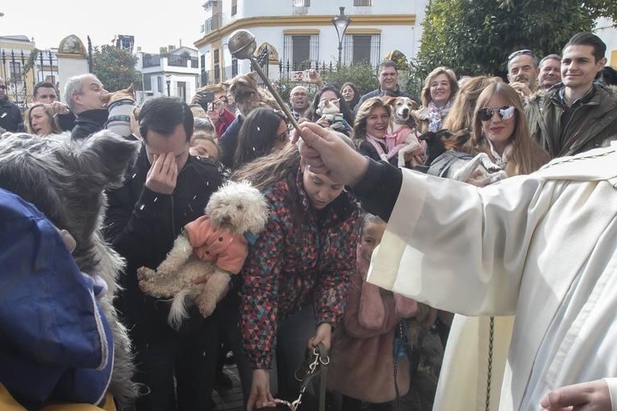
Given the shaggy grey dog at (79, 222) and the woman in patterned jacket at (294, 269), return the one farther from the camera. the woman in patterned jacket
